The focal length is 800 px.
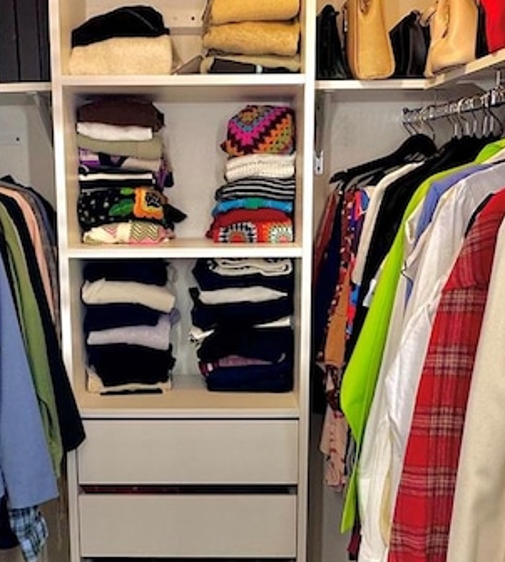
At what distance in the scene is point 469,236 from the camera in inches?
45.6

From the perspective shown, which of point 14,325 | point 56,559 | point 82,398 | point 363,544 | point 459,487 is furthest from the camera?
point 56,559

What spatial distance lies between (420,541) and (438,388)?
0.22 metres

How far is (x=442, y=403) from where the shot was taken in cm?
115

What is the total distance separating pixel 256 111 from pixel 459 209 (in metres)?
0.87

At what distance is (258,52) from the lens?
6.13 ft

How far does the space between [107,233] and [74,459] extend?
0.55m

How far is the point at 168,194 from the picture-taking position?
2251mm

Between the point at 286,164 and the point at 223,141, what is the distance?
241mm

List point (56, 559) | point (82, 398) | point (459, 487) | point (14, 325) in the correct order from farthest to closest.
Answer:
point (56, 559), point (82, 398), point (14, 325), point (459, 487)

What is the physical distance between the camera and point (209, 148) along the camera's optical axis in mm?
2235

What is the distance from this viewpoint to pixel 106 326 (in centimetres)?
200

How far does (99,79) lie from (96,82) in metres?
0.01

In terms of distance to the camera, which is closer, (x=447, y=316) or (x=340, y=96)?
(x=447, y=316)

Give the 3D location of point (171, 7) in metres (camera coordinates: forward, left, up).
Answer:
(2.21, 0.22, 0.74)

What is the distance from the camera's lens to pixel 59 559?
7.71 feet

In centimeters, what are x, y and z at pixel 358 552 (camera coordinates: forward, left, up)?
(150, -20, -52)

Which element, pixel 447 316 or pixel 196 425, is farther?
pixel 196 425

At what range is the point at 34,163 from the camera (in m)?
2.22

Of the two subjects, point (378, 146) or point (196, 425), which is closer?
point (196, 425)

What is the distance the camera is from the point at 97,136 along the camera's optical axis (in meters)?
1.96

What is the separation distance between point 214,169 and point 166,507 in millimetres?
926

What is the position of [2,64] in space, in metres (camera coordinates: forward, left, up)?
(1.91, 0.59, 0.51)
